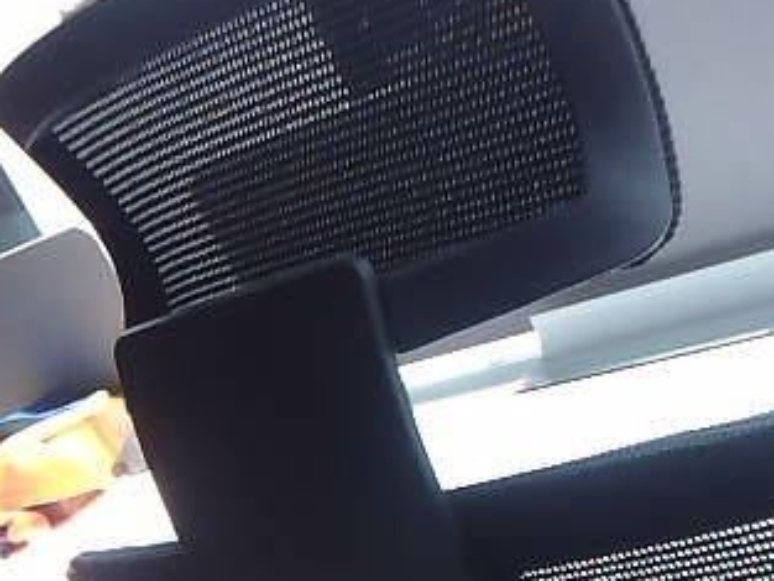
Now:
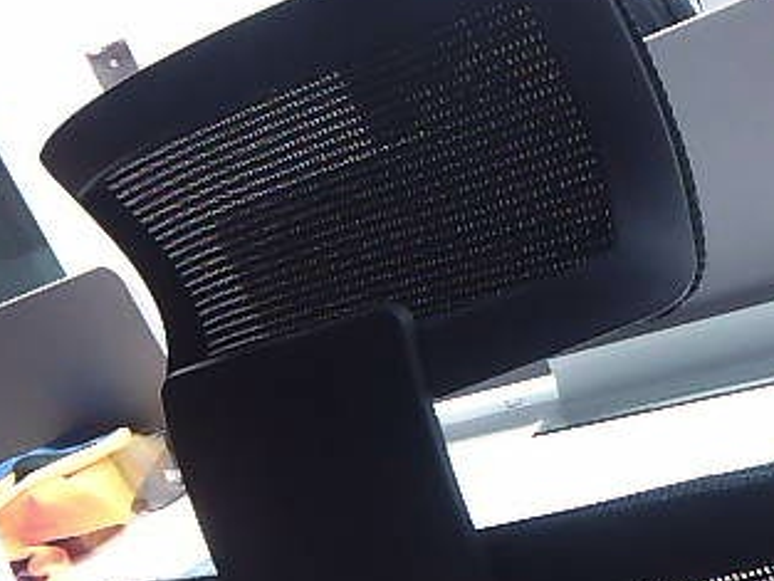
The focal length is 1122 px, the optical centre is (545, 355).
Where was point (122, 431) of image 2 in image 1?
[100, 394]
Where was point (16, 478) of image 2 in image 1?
out of view
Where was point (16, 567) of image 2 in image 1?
out of view
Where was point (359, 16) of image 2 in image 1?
out of view
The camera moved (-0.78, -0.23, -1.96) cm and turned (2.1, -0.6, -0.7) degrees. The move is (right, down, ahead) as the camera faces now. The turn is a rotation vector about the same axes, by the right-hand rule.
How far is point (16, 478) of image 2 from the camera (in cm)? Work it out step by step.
Match in image 1: out of view, so can't triangulate
Depth by eye ~ 179.0 cm
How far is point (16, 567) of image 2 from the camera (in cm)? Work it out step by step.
Match in image 1: out of view, so can't triangulate
Depth by eye ~ 175.3 cm
